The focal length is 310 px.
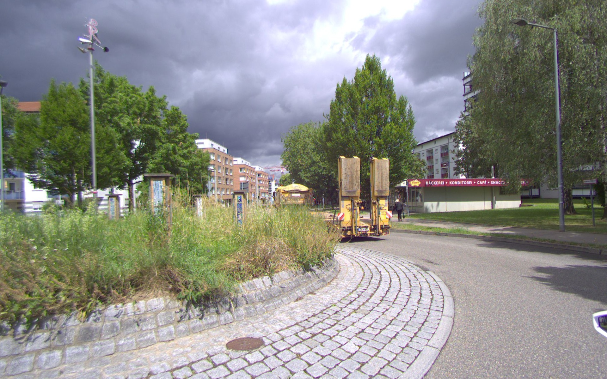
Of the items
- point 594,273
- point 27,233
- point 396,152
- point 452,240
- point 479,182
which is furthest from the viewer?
point 479,182

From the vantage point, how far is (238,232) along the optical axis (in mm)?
4301

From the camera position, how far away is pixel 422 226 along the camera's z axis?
16.2m

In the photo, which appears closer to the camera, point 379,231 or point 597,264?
point 597,264

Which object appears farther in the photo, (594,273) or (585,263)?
(585,263)

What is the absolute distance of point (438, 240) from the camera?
39.9ft

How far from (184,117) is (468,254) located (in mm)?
32108

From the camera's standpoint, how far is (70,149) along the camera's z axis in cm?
1822

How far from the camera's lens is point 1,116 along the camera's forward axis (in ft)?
72.6

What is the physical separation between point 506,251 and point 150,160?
27.1 m

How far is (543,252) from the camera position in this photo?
29.5 ft

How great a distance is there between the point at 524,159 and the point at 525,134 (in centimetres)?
213

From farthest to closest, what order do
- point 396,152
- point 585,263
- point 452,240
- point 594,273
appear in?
point 396,152, point 452,240, point 585,263, point 594,273

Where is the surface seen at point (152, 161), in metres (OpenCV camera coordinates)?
(-13.12, -2.47, 26.71)

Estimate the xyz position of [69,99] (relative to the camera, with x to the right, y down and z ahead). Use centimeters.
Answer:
(-1424, -535, 1871)

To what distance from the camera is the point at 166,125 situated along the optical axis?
3687 centimetres

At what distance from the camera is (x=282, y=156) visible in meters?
75.0

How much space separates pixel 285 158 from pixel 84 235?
234 ft

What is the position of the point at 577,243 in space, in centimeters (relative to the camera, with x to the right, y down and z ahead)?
(856, 158, 980)

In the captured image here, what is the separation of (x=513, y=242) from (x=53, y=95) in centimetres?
2515

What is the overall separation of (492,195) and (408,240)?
26.3 meters

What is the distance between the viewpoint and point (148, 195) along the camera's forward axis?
5.22 m

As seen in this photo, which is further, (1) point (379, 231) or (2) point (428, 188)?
(2) point (428, 188)
